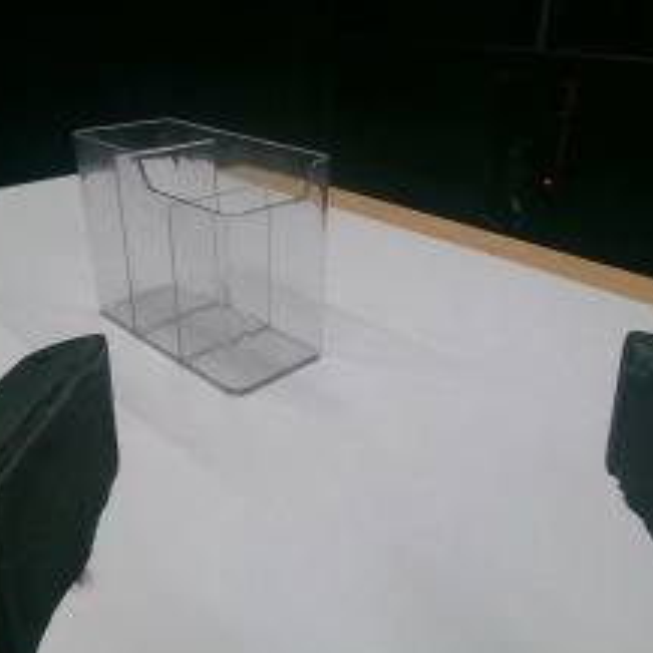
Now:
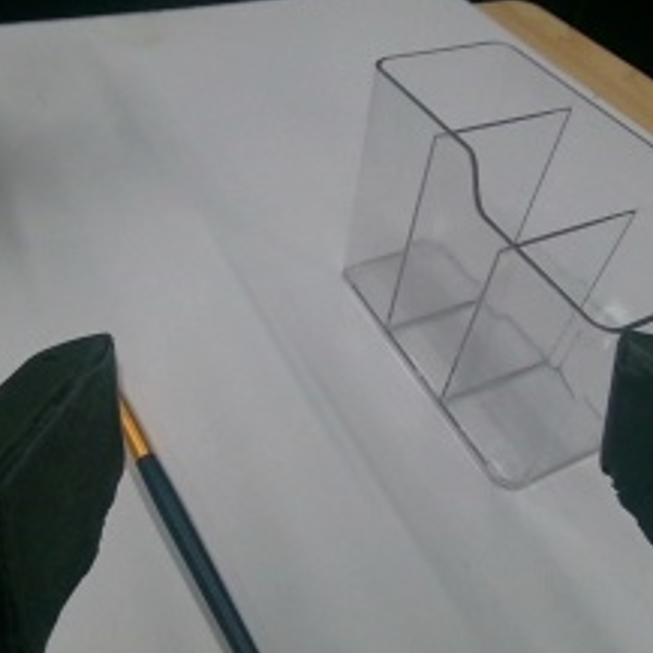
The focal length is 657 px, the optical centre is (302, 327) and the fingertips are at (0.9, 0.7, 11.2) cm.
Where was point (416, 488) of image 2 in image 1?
[167, 413]
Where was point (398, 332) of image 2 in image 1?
[147, 333]
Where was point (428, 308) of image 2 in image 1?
[167, 315]
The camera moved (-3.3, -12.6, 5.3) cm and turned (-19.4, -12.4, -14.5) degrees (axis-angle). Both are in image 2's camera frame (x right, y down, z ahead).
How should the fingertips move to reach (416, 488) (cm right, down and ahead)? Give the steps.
Same point in image 1: (167, 413)
Lens distortion: small
With the camera's turn undone = (167, 413) rotated by (19.4, 12.4, 14.5) degrees = (321, 171)
Disparity in y = 171 − 488 = -317 px
Pixels from centre = 171 − 327 = -156 px
Depth = (focal length × move down − pixels from centre × move ahead) / disparity = (657 × (-12.6) − (-156) × 5.3) / (-317) = (-8278.2 − (-826.8)) / (-317) = -7451.4 / (-317) = 23.5 cm
Right of the camera = (x − centre x) × depth / focal length = (416 − 302) × 23.5 / 657 = 4.1 cm
Down from the camera = (y − centre y) × depth / focal length = (488 − 327) × 23.5 / 657 = 5.8 cm
From the fingertips = (right, down, depth) − fingertips = (4.1, 5.8, 23.5) − (0.9, 0.7, 11.2) = (3.2, 5.1, 12.3) cm
Would the fingertips close on that exact spot? no
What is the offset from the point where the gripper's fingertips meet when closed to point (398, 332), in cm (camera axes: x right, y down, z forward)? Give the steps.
Same point in image 1: (147, 333)
Lens distortion: small
With the camera's turn undone = (147, 333) rotated by (19.4, 12.4, 14.5) degrees = (319, 84)
Disparity in y = 84 − 332 = -248 px
Pixels from centre = 84 − 327 = -243 px
Depth = (focal length × move down − pixels from centre × move ahead) / disparity = (657 × (-12.6) − (-243) × 5.3) / (-248) = (-8278.2 − (-1287.9)) / (-248) = -6990.3 / (-248) = 28.2 cm
Right of the camera = (x − centre x) × depth / focal length = (398 − 302) × 28.2 / 657 = 4.1 cm
Down from the camera = (y − centre y) × depth / focal length = (332 − 327) × 28.2 / 657 = 0.2 cm
From the fingertips = (right, down, depth) − fingertips = (4.1, 0.2, 28.2) − (0.9, 0.7, 11.2) = (3.2, -0.5, 17.0) cm
Would the fingertips close on that exact spot? no
